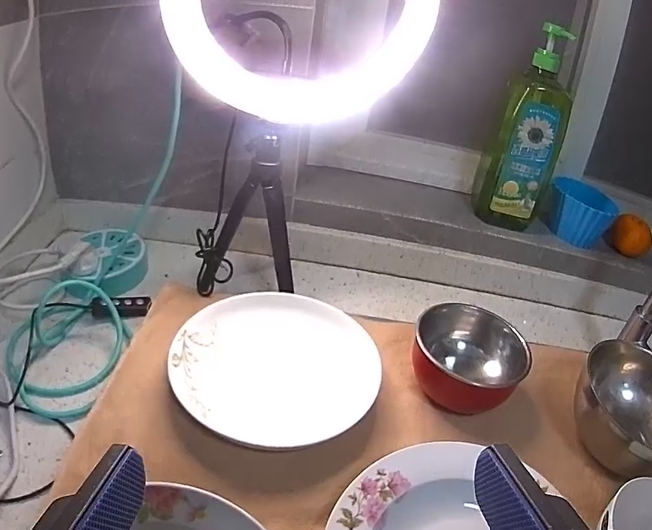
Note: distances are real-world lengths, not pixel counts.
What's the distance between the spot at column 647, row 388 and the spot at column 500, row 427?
17.2 centimetres
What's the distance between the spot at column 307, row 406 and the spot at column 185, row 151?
36.8 centimetres
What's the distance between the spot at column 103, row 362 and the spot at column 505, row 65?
64.0 centimetres
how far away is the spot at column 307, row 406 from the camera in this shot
36.8 centimetres
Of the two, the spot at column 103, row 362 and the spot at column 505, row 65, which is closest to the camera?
the spot at column 103, row 362
